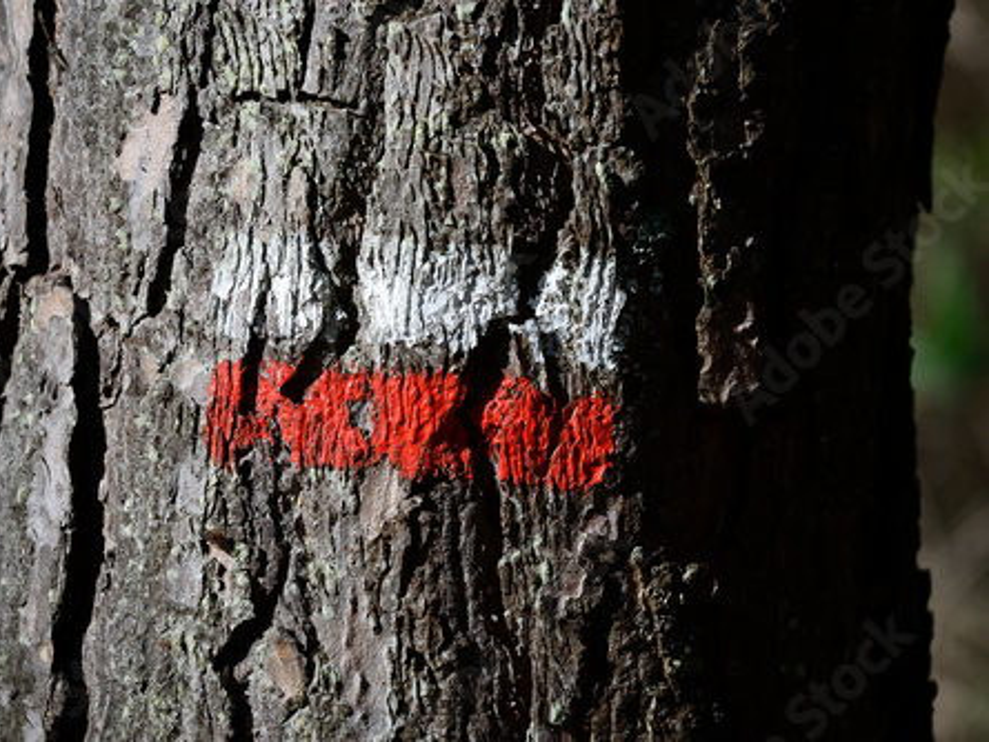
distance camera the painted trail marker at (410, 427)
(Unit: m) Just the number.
0.466
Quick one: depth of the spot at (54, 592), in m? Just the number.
0.499
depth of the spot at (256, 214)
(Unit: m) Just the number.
0.472
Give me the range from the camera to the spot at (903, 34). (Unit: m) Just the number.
0.523
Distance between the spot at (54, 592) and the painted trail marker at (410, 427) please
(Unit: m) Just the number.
0.114
